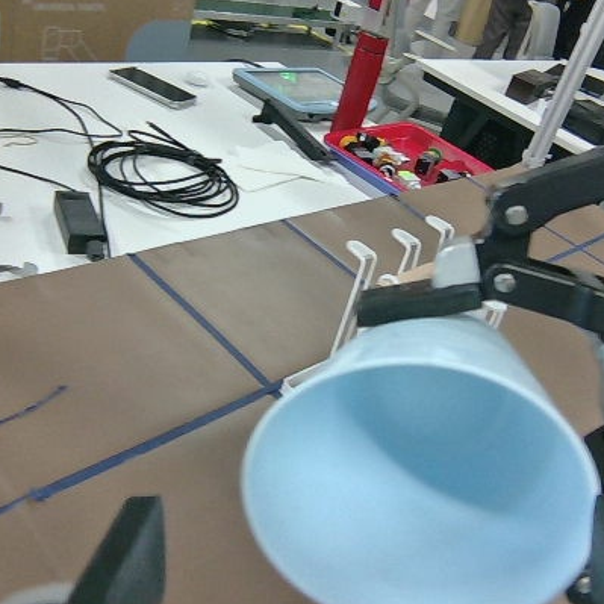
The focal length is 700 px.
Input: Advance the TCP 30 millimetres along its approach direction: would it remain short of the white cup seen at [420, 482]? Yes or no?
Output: yes
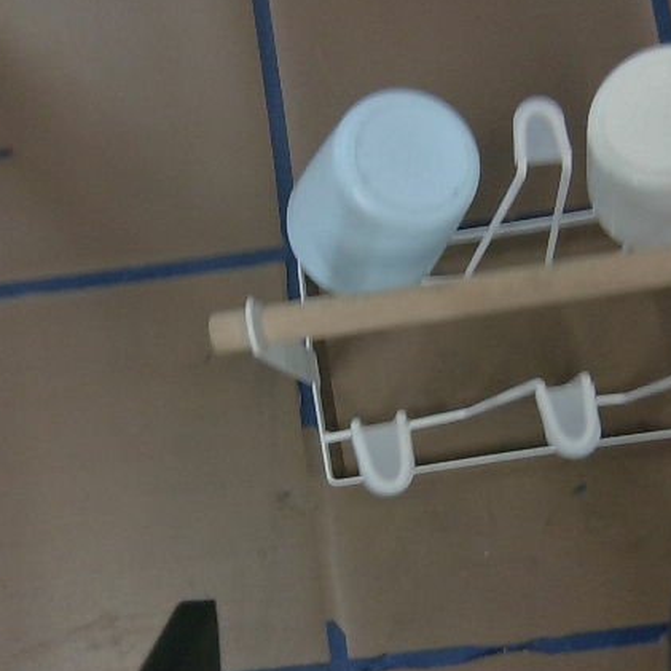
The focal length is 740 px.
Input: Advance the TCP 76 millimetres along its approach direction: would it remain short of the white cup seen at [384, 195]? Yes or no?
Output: yes
